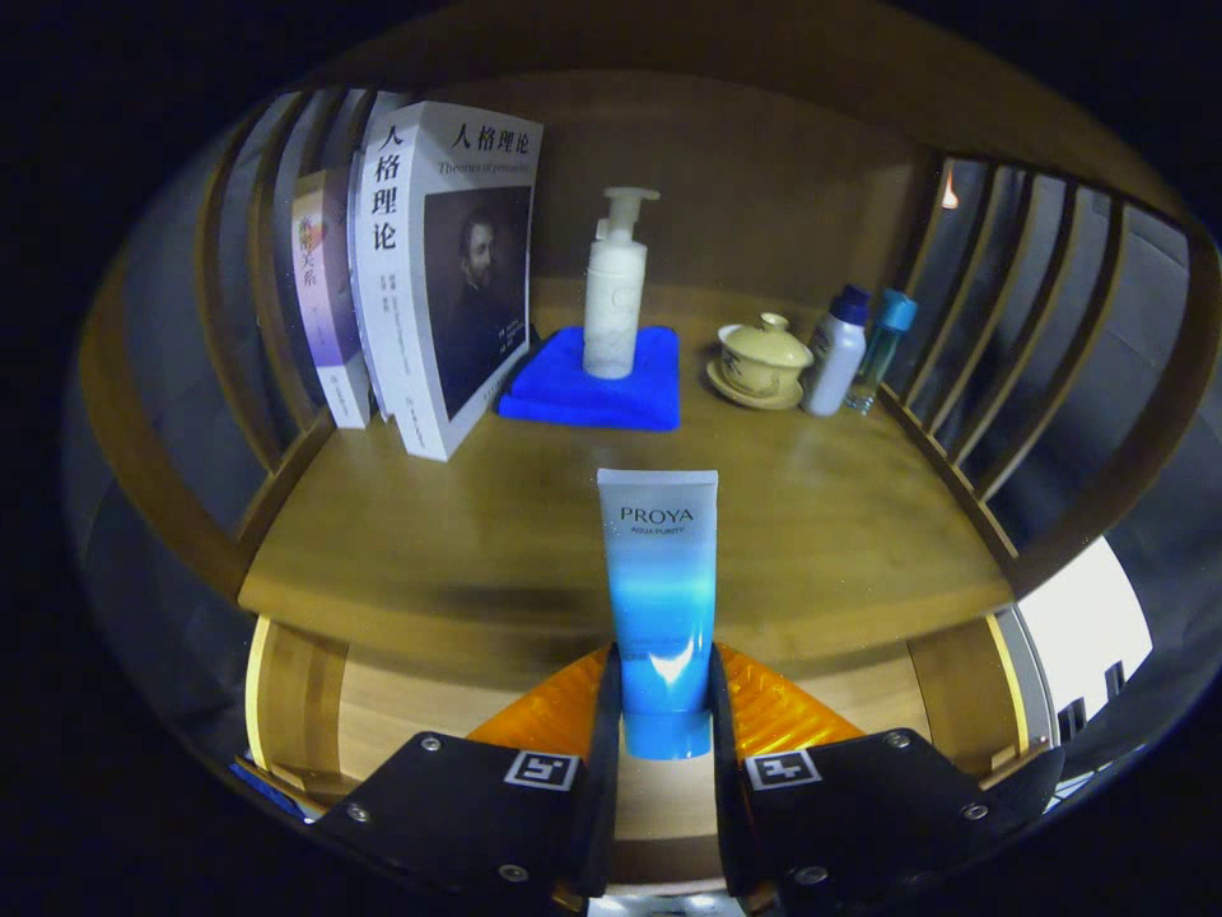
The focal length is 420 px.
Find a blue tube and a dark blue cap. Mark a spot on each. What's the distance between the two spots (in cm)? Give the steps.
Blue tube: pixel (660, 504), depth ≈ 12.0 cm
Dark blue cap: pixel (852, 301), depth ≈ 28.2 cm
Difference across the image ≈ 22.8 cm
Depth difference = 28.2 - 12.0 = 16.2 cm
Distance = √(difference across the image² + depth difference²) = √(22.8² + 16.2²) = 28.0 cm
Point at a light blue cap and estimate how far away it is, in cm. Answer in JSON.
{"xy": [666, 736], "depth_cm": 11.3}
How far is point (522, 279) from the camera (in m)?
0.296
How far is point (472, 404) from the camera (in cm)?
27.8
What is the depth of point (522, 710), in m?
0.092
